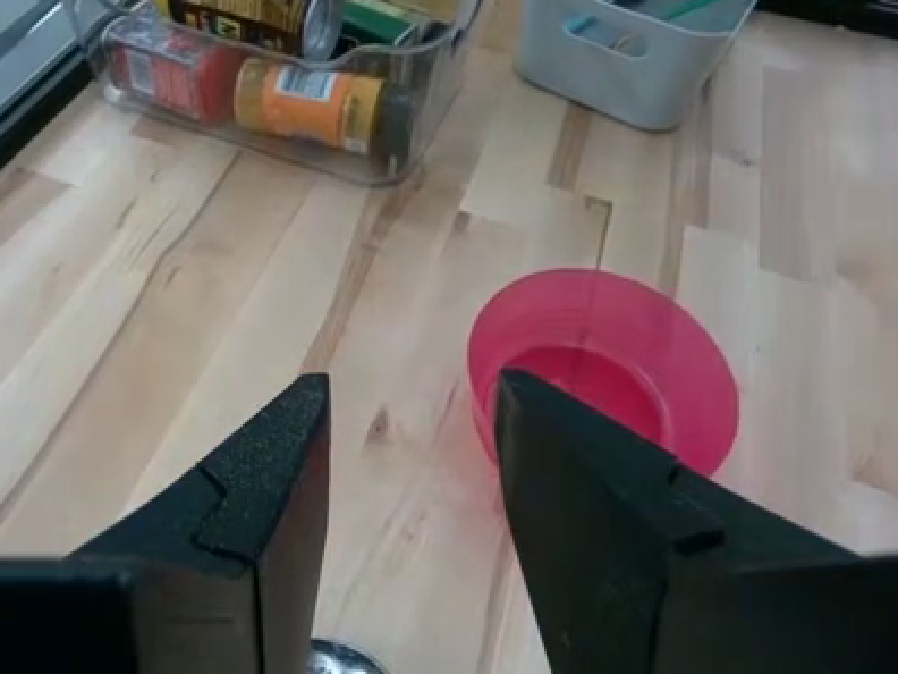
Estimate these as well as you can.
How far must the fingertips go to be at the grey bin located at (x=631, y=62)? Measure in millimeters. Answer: approximately 419 millimeters
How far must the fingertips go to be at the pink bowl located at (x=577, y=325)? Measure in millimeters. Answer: approximately 281 millimeters
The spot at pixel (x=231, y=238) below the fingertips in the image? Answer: no
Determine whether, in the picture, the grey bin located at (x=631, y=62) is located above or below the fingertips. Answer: above
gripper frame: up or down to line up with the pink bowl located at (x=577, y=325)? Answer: down
